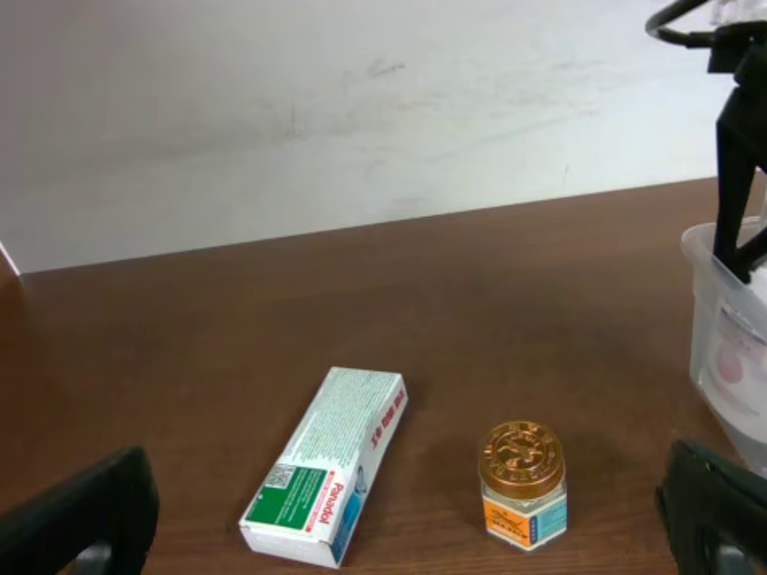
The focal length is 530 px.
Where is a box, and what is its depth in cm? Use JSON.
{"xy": [299, 520], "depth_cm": 25.1}
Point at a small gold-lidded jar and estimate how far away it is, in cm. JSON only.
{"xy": [520, 453], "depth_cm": 24.1}
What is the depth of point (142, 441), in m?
0.363
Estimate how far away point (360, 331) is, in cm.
43.7
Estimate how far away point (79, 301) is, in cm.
57.8
